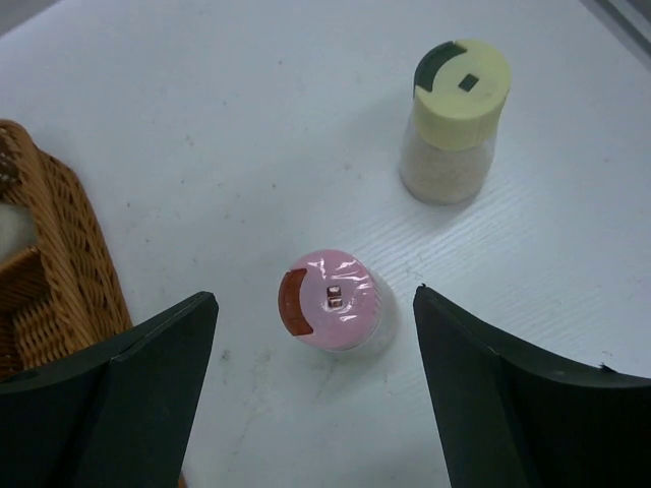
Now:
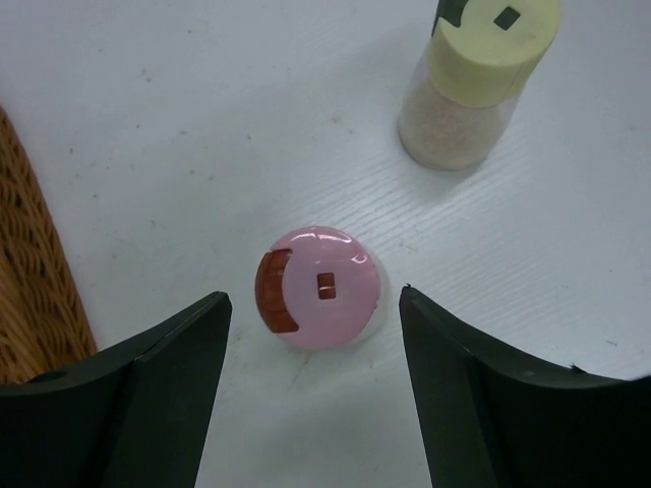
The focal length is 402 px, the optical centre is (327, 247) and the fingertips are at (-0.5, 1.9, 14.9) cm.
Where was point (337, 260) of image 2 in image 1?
[343, 275]
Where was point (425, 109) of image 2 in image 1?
[419, 155]
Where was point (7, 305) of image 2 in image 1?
[81, 329]
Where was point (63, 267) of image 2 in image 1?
[120, 301]
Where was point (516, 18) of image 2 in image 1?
[475, 82]
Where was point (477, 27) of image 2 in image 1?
[445, 91]
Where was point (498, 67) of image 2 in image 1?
[466, 120]
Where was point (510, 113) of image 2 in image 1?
[492, 154]
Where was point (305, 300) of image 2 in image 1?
[318, 308]
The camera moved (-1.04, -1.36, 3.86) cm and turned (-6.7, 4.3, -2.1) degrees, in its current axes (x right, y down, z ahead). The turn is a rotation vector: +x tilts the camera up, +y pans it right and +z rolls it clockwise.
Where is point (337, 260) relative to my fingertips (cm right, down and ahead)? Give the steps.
Same point in image 1: (343, 275)
Lens distortion: small
Corrected for the turn = (343, 275) rotated by (6.7, -4.3, 2.1) degrees = (313, 228)
Parallax in y = 228 − 260 = -32 px
Pixels from centre = 228 − 247 = -19 px
Depth = (focal length × move down − pixels from centre × move ahead) ÷ parallax = (402 × (-1.36) − (-19) × 3.86) ÷ (-32) = (-546.72 − (-73.34)) ÷ (-32) = -473.38 ÷ (-32) = 14.8 cm
Right of the camera = (x − centre x) × depth ÷ focal length = (337 − 327) × 14.8 ÷ 402 = 0.4 cm
Down from the camera = (y − centre y) × depth ÷ focal length = (260 − 247) × 14.8 ÷ 402 = 0.5 cm
From the fingertips = (right, down, depth) − fingertips = (0.4, 0.5, 14.8) − (-0.5, 1.9, 14.9) = (0.9, -1.4, -0.1) cm
Would the fingertips close on that exact spot? maybe
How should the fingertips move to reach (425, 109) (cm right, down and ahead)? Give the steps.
Same point in image 1: (419, 155)
Lens distortion: small
Corrected for the turn = (419, 155) rotated by (6.7, -4.3, 2.1) degrees = (394, 109)
Parallax in x = 394 − 425 = -31 px
Pixels from centre = 394 − 327 = 67 px
Depth = (focal length × move right − pixels from centre × move ahead) ÷ parallax = (402 × (-1.04) − 67 × 3.86) ÷ (-31) = (-418.08 − 258.62) ÷ (-31) = -676.7 ÷ (-31) = 21.8 cm
Right of the camera = (x − centre x) × depth ÷ focal length = (425 − 327) × 21.8 ÷ 402 = 5.3 cm
Down from the camera = (y − centre y) × depth ÷ focal length = (109 − 247) × 21.8 ÷ 402 = -7.5 cm
From the fingertips = (right, down, depth) − fingertips = (5.3, -7.5, 21.8) − (-0.5, 1.9, 14.9) = (5.8, -9.4, 6.9) cm
Would the fingertips close on that exact spot? no
